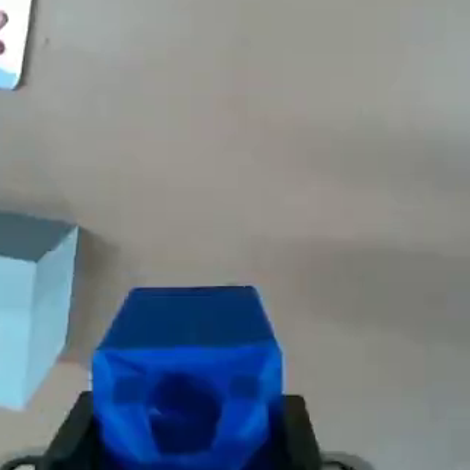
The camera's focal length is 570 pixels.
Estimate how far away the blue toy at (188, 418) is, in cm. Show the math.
Physical size ≈ 3.9 cm
Endpoints: (97, 421), (267, 416)
Apparent size = √((267 - 97)² + (421 - 416)²) = 170 px
Distance from the camera = focal length × physical size / apparent size = 570 × 3.9 / 170 = 13.1 cm
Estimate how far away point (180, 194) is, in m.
0.363
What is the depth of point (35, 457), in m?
0.112
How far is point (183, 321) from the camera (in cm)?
16.2
